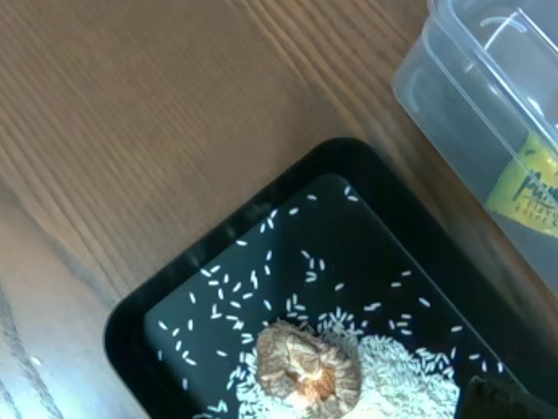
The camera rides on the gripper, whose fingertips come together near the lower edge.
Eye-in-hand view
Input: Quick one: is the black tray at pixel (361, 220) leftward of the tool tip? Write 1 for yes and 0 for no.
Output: 0
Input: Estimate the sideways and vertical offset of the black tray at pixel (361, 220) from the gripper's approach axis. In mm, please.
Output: 94 to the right, 73 down
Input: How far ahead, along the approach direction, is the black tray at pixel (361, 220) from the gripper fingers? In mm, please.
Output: 226
